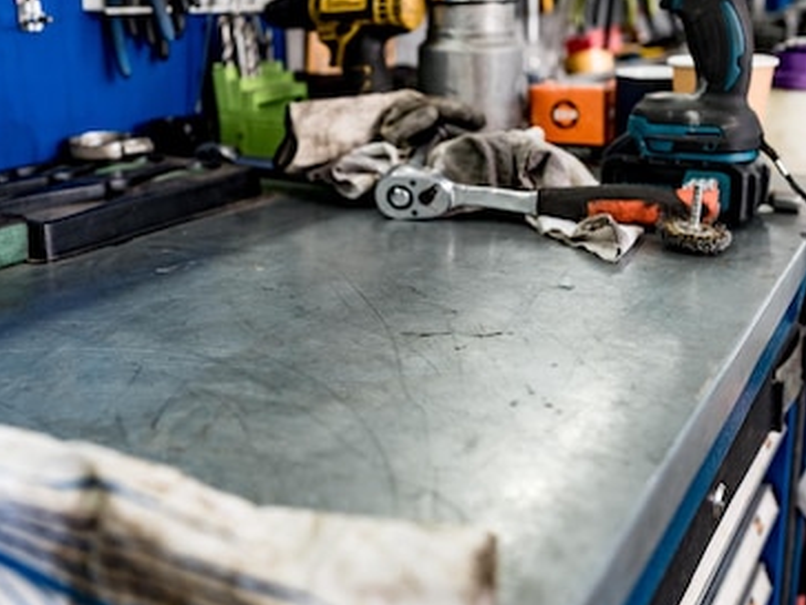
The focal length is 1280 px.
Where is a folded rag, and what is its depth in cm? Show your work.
Location: (368, 125)
Endpoints: (280, 145), (481, 114)
Apparent size = √((481 − 280)² + (145 − 114)²) = 203 px
Physical size ≈ 16.6 cm
Depth = focal length × physical size ÷ apparent size = 1280 × 16.6 ÷ 203 = 104.7 cm
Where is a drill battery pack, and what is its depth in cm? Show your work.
Location: (683, 171)
Endpoints: (603, 160), (769, 193)
Apparent size = √((769 − 603)² + (193 − 160)²) = 169 px
Physical size ≈ 12.2 cm
Depth = focal length × physical size ÷ apparent size = 1280 × 12.2 ÷ 169 = 92.4 cm
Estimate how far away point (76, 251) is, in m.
0.868
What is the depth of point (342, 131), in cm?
103.9
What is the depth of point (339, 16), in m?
1.130
